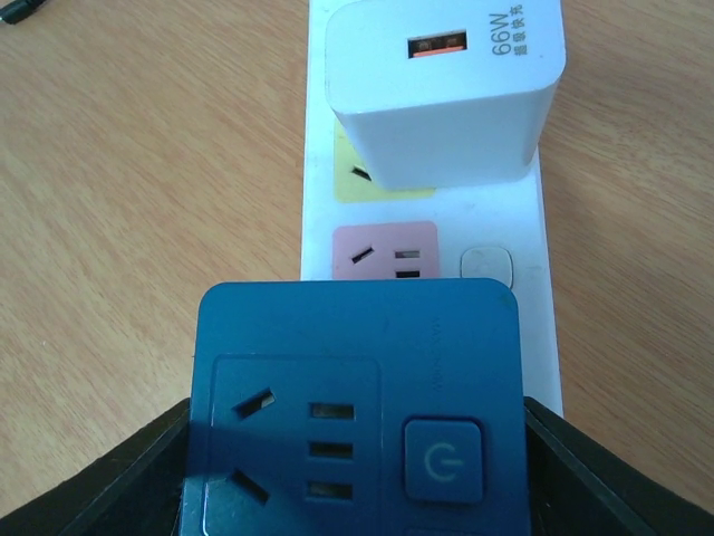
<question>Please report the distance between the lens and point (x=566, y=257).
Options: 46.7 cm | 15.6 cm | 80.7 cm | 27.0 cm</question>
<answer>15.6 cm</answer>
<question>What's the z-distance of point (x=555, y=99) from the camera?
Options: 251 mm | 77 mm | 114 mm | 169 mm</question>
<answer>169 mm</answer>
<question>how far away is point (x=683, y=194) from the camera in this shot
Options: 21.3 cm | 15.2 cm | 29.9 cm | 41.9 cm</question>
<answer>15.2 cm</answer>
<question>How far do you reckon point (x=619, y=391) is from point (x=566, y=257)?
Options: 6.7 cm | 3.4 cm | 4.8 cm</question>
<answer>4.8 cm</answer>
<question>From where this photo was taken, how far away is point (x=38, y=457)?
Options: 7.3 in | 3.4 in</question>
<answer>7.3 in</answer>
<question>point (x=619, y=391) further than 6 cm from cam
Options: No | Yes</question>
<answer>Yes</answer>
